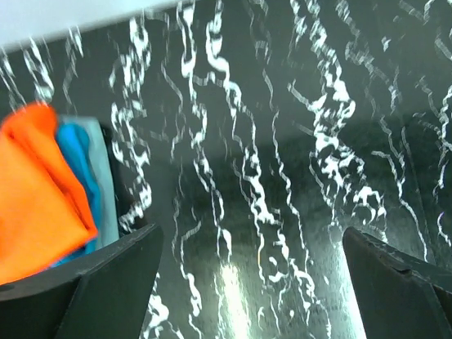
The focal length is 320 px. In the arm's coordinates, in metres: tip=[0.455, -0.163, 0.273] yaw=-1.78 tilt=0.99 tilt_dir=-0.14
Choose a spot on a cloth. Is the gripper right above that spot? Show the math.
Cloth: at (43, 220)
Spot straight below the gripper: (276, 234)
Gap right in the picture ≈ -0.249 m
Gap up in the picture ≈ 0.013 m
Picture right, in the arm's axes = (cos(yaw), sin(yaw)) = (cos(-1.78), sin(-1.78)) = (-0.208, -0.978)
Picture up, in the arm's axes = (-sin(yaw), cos(yaw)) = (0.978, -0.208)
Move = gap right · picture right + gap up · picture up = -0.249 · (-0.208, -0.978) + 0.013 · (0.978, -0.208) = (0.065, 0.241) m
New position = tip + move = (0.455, -0.163) + (0.065, 0.241) = (0.520, 0.078) m
Distance to move = √(0.065² + 0.241²) = 0.250 m
Lined up (within 0.02 m)? 0.250 ≥ 0.02, so no
